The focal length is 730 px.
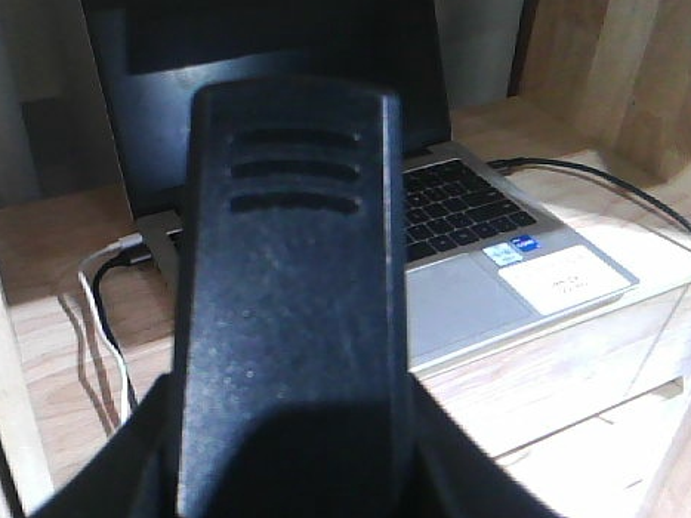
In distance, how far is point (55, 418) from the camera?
0.428m

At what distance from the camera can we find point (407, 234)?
57.7cm

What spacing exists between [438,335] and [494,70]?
51.4cm

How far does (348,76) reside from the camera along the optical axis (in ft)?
2.087

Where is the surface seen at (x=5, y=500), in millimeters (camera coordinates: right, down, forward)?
(-175, 125, 366)

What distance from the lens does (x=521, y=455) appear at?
0.633 metres

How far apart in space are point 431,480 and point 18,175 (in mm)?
664

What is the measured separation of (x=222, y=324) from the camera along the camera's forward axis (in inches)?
3.75

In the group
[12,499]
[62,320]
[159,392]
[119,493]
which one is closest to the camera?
[119,493]

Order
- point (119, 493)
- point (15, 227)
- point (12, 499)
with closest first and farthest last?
point (119, 493), point (12, 499), point (15, 227)

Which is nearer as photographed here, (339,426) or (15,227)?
(339,426)

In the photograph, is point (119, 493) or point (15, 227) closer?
point (119, 493)

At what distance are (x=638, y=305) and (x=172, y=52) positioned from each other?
411 millimetres

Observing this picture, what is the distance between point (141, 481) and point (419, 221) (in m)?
0.516

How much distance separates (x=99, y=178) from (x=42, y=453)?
38.7cm

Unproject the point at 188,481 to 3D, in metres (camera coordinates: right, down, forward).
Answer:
(-0.020, 0.028, 0.091)

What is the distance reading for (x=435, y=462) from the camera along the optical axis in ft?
0.311

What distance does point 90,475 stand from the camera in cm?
8.6

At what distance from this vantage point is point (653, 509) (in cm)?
84.9

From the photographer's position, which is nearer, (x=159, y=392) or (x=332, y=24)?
(x=159, y=392)

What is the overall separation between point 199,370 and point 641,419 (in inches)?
27.36

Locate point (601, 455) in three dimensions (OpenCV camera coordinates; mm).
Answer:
(238, 183, 712)

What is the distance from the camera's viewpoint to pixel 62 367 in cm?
46.1
